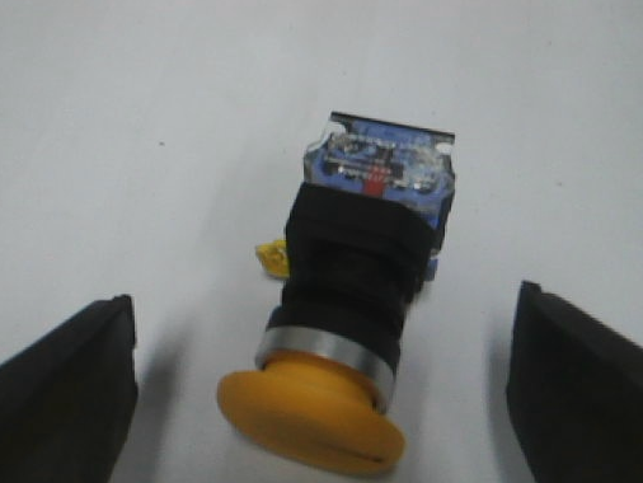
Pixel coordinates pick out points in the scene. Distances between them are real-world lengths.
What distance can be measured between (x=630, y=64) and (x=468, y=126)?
0.06 metres

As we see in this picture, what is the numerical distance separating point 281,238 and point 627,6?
0.460 ft

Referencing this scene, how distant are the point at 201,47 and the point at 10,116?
0.06 m

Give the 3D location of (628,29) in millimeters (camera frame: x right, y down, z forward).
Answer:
(99, -68, 199)

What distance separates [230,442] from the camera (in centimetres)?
14.2

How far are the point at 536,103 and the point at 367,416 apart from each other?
11.7cm

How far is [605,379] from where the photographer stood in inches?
3.31

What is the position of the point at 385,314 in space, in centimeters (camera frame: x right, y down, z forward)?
(1.3, 1.4, 12.6)

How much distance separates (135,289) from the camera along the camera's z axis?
0.16 metres

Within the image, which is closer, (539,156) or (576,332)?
(576,332)

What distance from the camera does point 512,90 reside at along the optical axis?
18.9cm

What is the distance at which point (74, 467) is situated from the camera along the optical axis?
93 millimetres

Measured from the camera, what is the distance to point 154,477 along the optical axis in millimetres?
139

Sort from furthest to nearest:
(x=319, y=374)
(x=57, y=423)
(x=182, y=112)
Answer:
1. (x=182, y=112)
2. (x=319, y=374)
3. (x=57, y=423)

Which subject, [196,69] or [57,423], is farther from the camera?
[196,69]

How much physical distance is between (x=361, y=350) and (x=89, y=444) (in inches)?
1.91

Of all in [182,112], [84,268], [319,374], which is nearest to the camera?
[319,374]

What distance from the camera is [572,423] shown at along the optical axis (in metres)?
0.10

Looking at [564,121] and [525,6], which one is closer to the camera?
[564,121]

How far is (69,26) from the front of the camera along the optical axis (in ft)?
0.69

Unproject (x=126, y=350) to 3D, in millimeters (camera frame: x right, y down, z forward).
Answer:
(-34, 19, 112)

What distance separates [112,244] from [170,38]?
78mm

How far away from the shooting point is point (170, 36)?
206 millimetres
